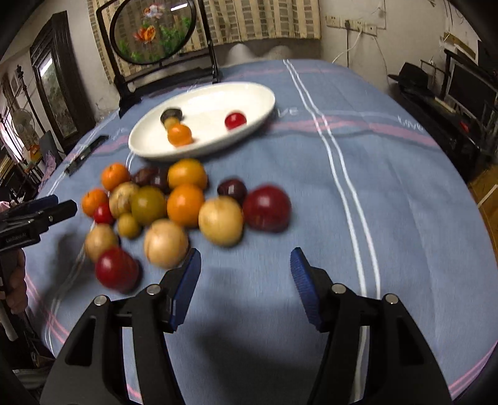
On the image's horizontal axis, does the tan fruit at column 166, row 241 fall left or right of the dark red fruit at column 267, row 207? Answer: left
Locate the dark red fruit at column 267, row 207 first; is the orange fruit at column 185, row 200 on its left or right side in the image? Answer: left
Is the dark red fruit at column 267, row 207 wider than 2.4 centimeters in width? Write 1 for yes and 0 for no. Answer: 1
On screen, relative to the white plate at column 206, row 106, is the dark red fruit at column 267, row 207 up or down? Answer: down
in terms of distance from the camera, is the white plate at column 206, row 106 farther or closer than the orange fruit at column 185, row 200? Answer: farther
